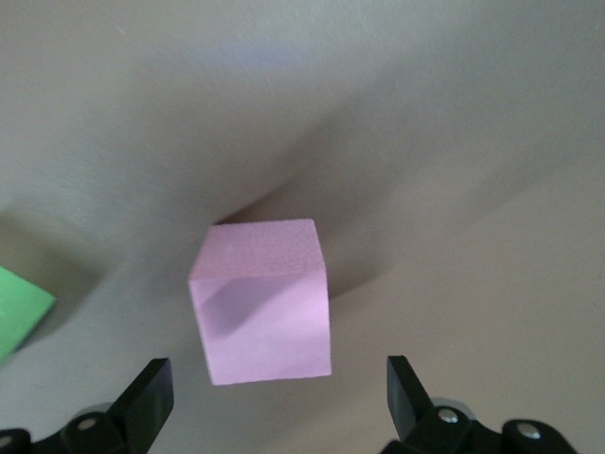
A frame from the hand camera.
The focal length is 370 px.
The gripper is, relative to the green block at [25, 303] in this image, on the right.
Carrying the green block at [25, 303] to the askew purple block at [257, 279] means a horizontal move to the right in the frame.
